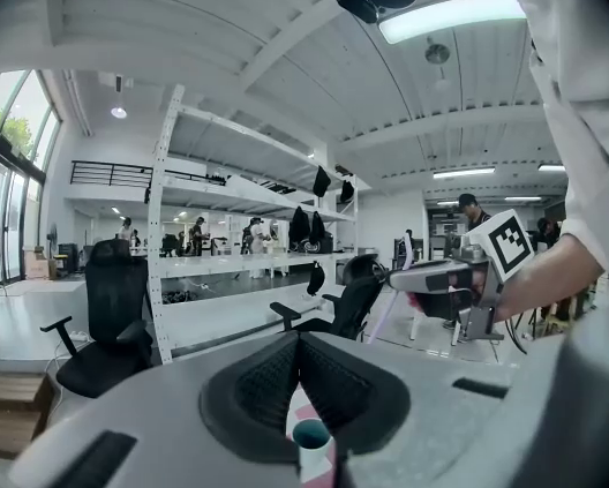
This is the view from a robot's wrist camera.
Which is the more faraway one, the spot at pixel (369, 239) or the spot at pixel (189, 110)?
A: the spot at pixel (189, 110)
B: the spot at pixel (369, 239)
B
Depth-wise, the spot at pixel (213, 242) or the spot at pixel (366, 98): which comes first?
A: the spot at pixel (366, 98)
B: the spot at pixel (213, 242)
A
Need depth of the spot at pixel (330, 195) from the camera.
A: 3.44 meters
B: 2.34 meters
B
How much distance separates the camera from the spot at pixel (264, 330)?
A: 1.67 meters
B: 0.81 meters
A
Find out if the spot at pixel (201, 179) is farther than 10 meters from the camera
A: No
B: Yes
A
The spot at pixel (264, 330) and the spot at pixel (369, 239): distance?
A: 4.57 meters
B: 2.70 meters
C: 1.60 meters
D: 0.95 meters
A
